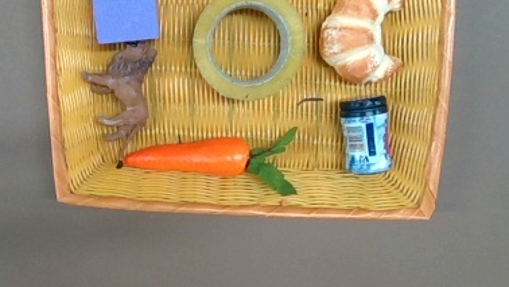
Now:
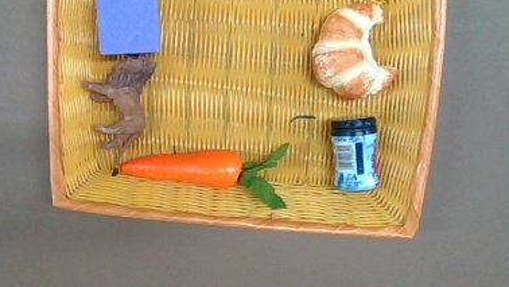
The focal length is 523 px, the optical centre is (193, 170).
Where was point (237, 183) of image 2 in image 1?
[245, 171]
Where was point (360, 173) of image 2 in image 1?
[371, 154]
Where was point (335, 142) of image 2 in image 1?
[345, 123]
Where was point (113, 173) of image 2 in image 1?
[118, 165]
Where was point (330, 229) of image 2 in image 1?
[343, 214]
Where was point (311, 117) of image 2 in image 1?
[319, 100]
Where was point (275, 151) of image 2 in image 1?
[283, 136]
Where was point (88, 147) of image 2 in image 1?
[91, 140]
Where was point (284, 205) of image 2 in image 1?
[295, 191]
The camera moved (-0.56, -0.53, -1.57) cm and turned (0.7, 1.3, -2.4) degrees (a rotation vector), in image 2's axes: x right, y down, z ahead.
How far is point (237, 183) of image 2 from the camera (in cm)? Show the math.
Same point in image 1: (245, 171)
Lens distortion: small
Corrected for the turn = (245, 171) rotated by (-0.7, -1.3, 2.4) degrees = (233, 179)
Disparity in x = 233 - 237 = -4 px, too small to triangulate
Depth ~ 59.2 cm
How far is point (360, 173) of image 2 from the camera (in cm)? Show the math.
Same point in image 1: (371, 154)
Lens distortion: small
Corrected for the turn = (371, 154) rotated by (-0.7, -1.3, 2.4) degrees = (358, 168)
Disparity in y = 168 - 173 = -5 px, too small to triangulate
Depth ~ 55.7 cm
